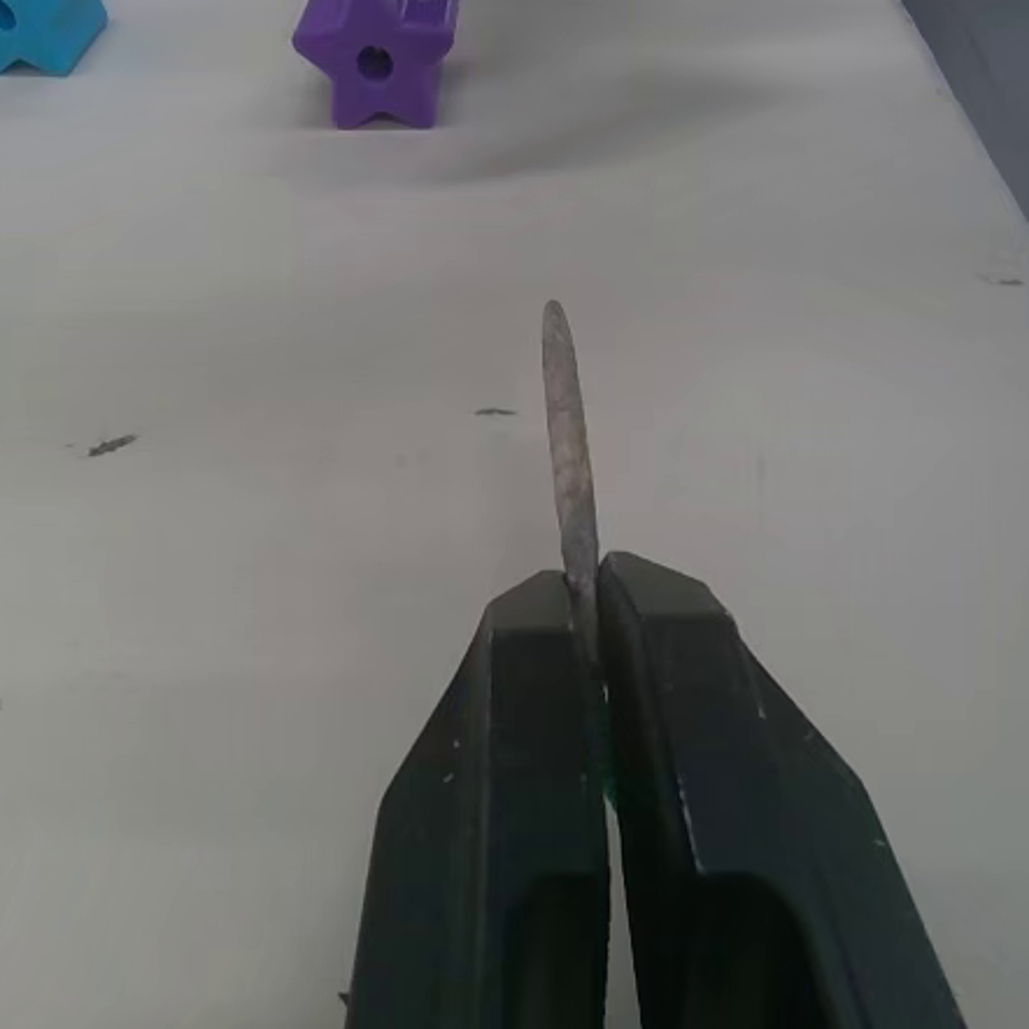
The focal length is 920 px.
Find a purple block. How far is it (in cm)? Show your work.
Pixel: (378, 36)
Edges: (294, 40), (452, 40)
Apparent size = 452 - 294 = 158 px
Actual size ≈ 3.3 cm
Distance from the camera = focal length * actual size / apparent size = 920 * 3.3 / 158 = 19.2 cm
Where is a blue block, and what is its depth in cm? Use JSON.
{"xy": [31, 10], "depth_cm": 21.0}
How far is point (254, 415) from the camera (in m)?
0.151
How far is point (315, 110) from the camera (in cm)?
20.8
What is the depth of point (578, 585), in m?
0.099
